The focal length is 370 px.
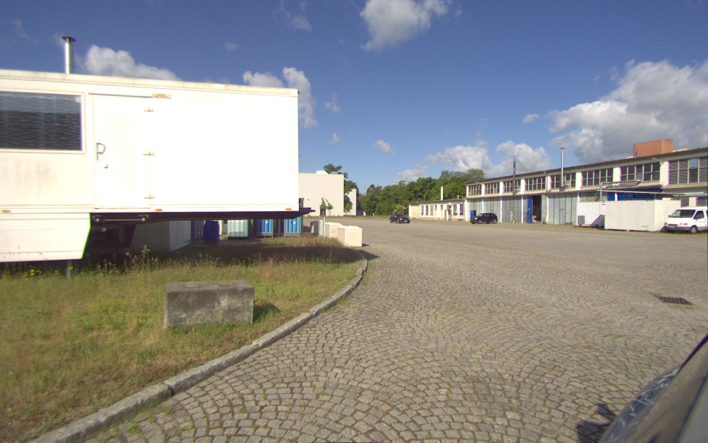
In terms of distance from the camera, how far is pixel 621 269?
10.3 metres

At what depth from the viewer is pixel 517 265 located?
34.4ft

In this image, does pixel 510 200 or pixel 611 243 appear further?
pixel 510 200

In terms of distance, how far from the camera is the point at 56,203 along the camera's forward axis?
6.65 meters

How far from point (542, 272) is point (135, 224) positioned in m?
10.4

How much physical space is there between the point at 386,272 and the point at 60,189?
6.81m

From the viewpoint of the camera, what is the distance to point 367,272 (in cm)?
884

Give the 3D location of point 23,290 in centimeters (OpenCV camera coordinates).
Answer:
(-491, 106, 551)

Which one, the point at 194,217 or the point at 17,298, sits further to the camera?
the point at 194,217

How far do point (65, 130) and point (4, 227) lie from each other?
3061 millimetres

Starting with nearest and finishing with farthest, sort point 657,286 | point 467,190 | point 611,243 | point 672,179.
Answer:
1. point 657,286
2. point 611,243
3. point 672,179
4. point 467,190

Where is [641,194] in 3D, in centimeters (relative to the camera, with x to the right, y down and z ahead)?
(2683, -200, 3364)

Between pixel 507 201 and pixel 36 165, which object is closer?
pixel 36 165

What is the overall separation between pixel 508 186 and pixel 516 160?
4.97 meters

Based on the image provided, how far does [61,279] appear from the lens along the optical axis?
20.2 ft

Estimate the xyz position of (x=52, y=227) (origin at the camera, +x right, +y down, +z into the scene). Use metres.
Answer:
(-5.38, 0.18, 6.64)

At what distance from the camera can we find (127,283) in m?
6.25

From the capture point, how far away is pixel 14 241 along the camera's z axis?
651cm

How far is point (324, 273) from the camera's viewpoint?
7.94m

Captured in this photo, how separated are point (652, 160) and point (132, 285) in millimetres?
48124

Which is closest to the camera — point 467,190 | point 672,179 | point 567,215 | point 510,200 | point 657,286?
point 657,286

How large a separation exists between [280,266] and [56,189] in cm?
441

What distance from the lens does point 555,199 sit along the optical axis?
50.4m
